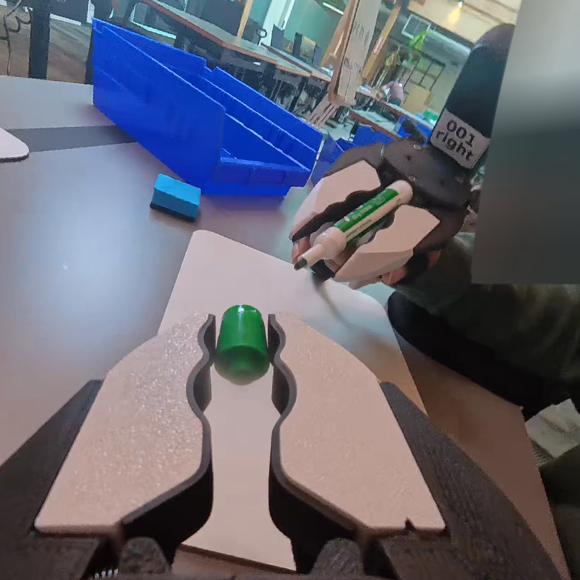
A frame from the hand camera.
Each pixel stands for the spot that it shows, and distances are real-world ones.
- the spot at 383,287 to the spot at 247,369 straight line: 428 mm
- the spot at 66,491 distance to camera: 59 mm
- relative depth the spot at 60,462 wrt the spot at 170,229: -322 mm
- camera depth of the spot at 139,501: 59 mm
